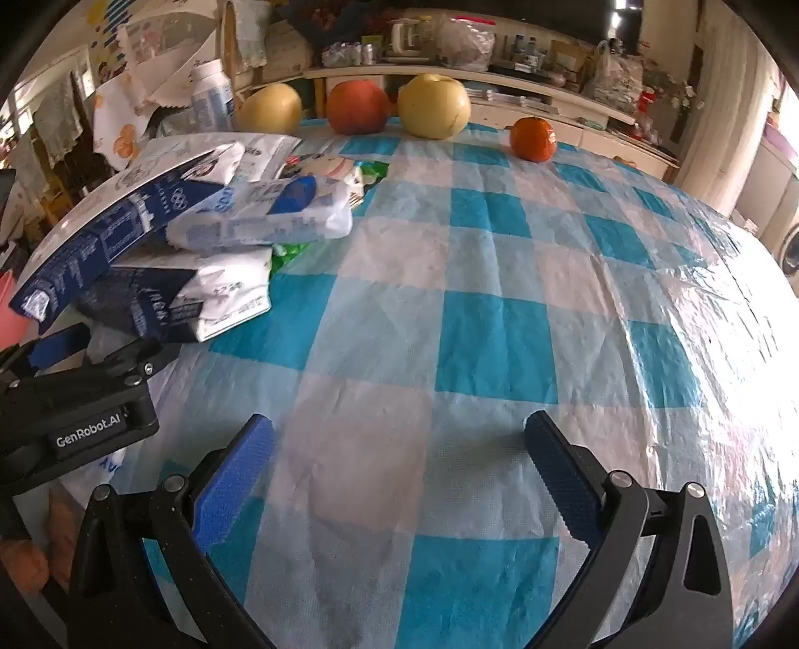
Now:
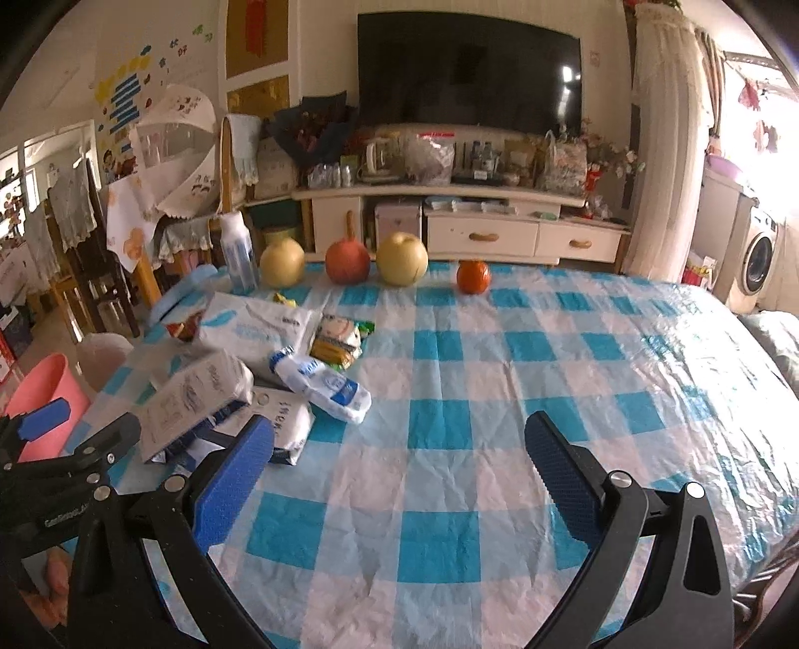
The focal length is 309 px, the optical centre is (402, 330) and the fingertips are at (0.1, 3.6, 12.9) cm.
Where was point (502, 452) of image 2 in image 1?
[603, 414]
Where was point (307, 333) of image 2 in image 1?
[272, 164]
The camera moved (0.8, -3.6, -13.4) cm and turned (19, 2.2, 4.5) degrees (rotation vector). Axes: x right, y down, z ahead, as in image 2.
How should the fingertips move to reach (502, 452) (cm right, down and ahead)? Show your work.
Match in image 1: (603, 414)
Lens distortion: too large to triangulate
Depth ~ 23.5 cm
Right of the camera ~ 8.4 cm
Down from the camera ~ 10.2 cm
From the fingertips = (right, down, depth) - fingertips = (8.4, 10.2, 23.5) - (0.1, 3.6, 12.9) = (8.3, 6.6, 10.6) cm
Would the fingertips close on that exact spot? no
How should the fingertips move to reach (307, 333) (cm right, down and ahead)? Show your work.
Match in image 1: (272, 164)
Lens distortion: too large to triangulate
Depth ~ 31.0 cm
Right of the camera ~ -9.8 cm
Down from the camera ~ 0.3 cm
From the fingertips = (right, down, depth) - fingertips = (-9.8, 0.3, 31.0) - (0.1, 3.6, 12.9) = (-9.9, -3.3, 18.1) cm
Would the fingertips close on that exact spot? no
